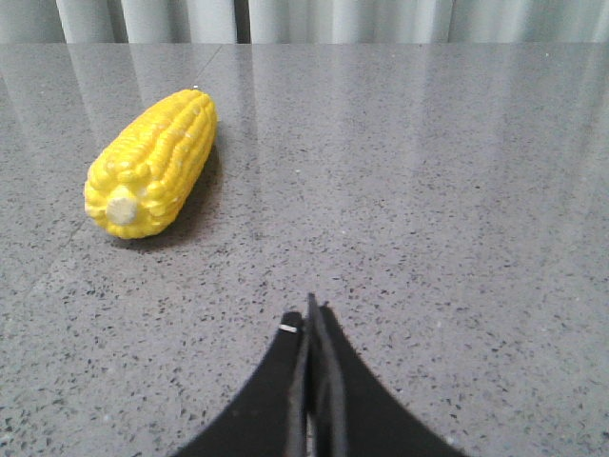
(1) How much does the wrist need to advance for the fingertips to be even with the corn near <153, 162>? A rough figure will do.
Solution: 5 inches
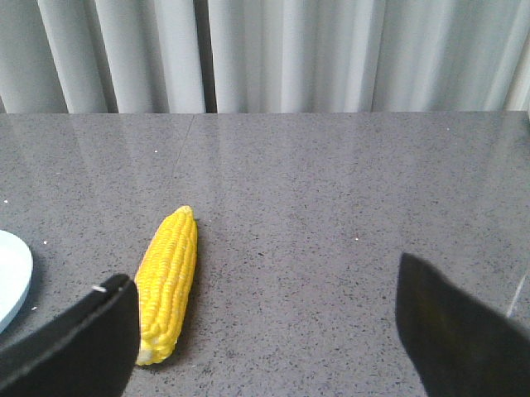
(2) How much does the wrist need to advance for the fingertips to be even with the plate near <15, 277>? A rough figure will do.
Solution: 9 inches
